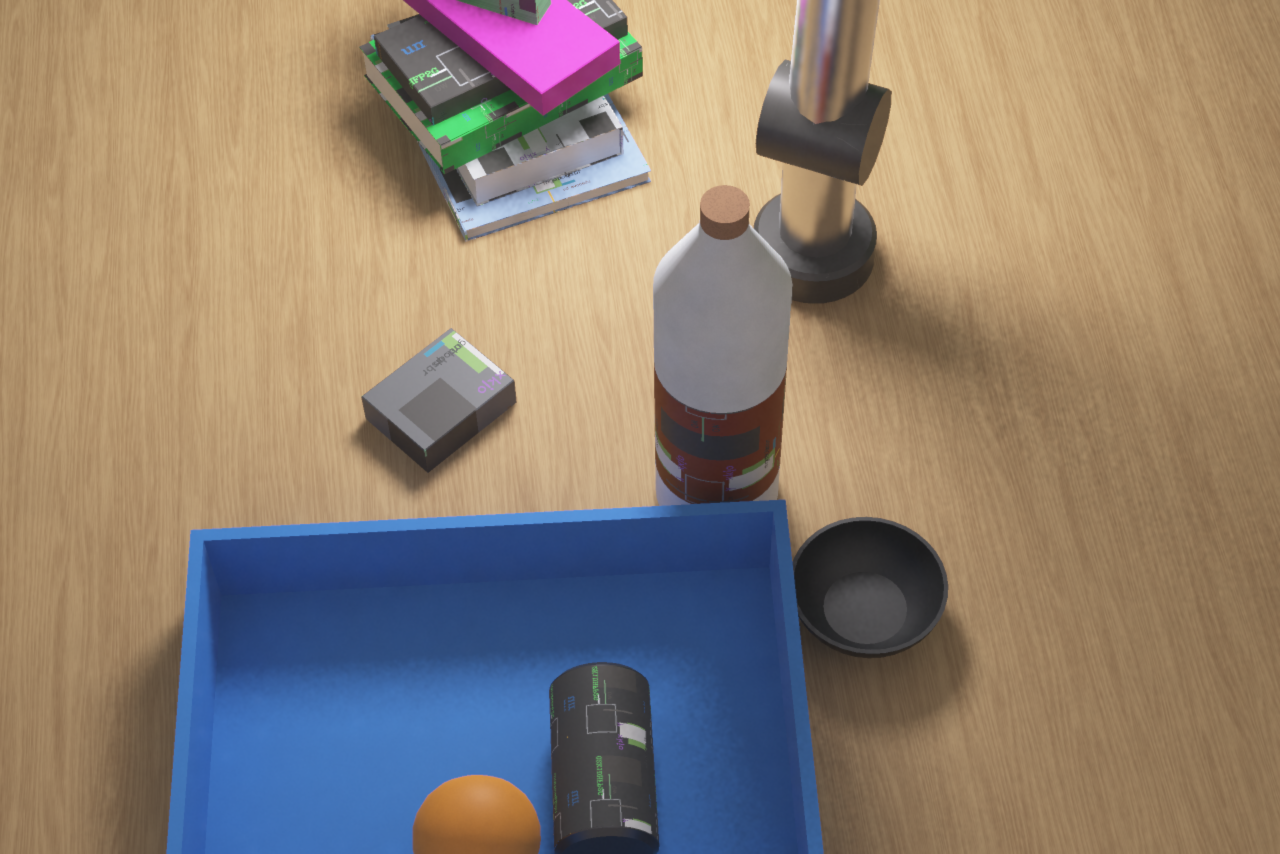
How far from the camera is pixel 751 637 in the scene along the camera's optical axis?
1.521 metres

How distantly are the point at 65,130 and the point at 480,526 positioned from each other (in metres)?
0.565

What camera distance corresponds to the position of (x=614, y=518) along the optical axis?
149.2cm

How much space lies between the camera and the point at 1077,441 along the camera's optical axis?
161.4 cm

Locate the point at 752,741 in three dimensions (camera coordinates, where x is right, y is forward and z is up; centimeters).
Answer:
(7.5, 147.6, -20.9)

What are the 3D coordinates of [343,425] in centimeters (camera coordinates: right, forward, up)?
(-21.7, 163.0, 0.1)

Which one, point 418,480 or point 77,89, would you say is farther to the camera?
point 77,89

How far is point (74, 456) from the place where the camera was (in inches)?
63.69

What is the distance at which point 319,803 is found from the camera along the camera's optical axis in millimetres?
1454

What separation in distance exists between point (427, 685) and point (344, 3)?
2.168ft

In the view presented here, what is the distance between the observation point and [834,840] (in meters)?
1.438

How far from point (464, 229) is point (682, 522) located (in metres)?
0.350

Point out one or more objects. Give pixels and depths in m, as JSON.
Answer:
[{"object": "bowl", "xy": [869, 587], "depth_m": 1.541}, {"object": "can", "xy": [602, 761], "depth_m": 1.396}]

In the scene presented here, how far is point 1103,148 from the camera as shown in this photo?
69.90 inches

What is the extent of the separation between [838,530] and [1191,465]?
0.271 meters

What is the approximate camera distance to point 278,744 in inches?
58.24

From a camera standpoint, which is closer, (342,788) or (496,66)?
(342,788)

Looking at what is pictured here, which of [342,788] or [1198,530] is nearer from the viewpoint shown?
[342,788]
